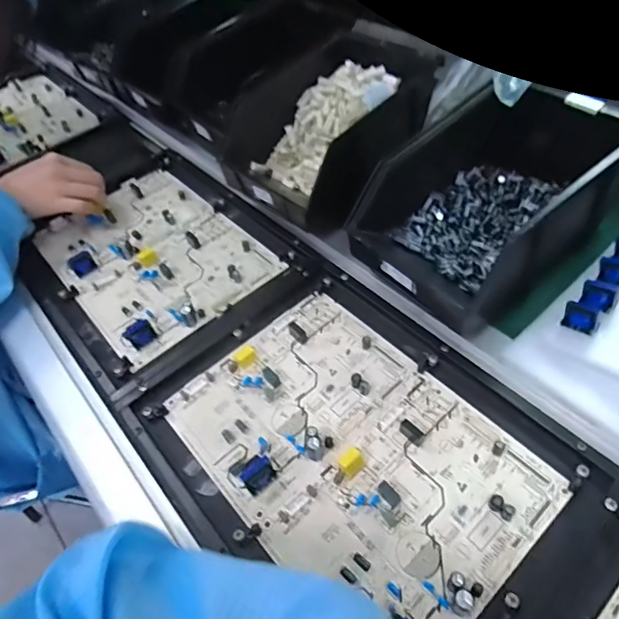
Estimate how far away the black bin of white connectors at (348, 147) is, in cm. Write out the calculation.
Edges: (414, 37), (276, 210)
Physical size ≈ 26.4 cm
Size in pixels = √((414 - 276)² + (210 - 37)²) = 221 px
Focal length ≈ 480 px
Distance = focal length × physical size / size in pixels = 480 × 26.4 / 221 = 57.3 cm
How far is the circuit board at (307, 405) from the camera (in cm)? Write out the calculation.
Edges: (210, 478), (381, 337)
Physical size ≈ 20.1 cm
Size in pixels = √((381 - 210)² + (478 - 337)²) = 222 px
Distance = focal length × physical size / size in pixels = 480 × 20.1 / 222 = 43.5 cm
